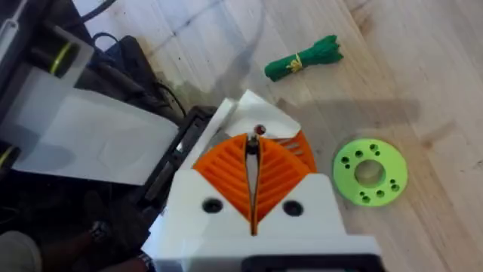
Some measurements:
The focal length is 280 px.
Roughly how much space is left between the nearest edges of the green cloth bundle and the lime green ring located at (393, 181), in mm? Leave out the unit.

104

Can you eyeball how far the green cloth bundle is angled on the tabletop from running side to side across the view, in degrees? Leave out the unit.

18

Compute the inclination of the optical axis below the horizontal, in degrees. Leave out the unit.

74

